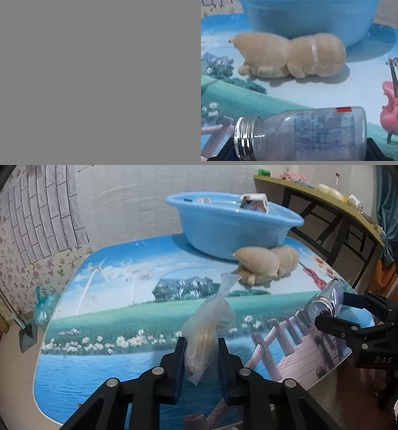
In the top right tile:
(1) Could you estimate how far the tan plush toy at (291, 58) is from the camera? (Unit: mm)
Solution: Approximately 171 mm.
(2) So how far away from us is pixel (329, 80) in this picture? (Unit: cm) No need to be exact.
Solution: Approximately 19 cm.
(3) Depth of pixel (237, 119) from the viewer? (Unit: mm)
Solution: Approximately 159 mm.
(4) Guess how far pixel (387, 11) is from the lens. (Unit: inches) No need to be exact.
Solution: Approximately 26 in.
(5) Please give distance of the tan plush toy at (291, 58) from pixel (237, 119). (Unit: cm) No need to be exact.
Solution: Approximately 8 cm.
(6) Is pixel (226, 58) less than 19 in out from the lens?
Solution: Yes.
